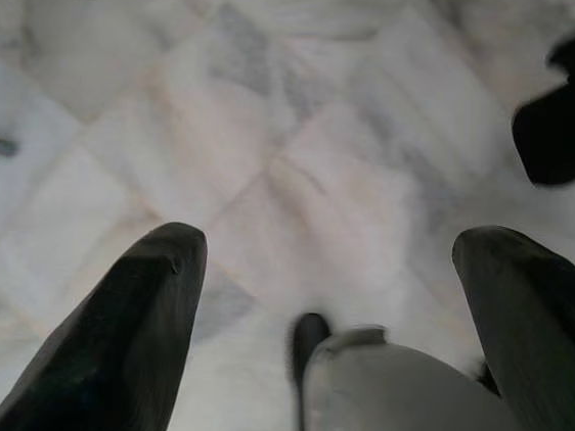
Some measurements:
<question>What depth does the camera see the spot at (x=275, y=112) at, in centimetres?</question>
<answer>70.5</answer>
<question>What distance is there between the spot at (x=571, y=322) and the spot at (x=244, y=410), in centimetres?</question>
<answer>63.4</answer>
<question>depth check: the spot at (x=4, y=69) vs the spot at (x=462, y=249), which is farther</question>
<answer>spot at (x=4, y=69)</answer>
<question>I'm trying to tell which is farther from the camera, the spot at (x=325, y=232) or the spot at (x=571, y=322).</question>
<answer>spot at (x=325, y=232)</answer>
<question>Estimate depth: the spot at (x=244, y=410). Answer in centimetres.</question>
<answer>62.2</answer>
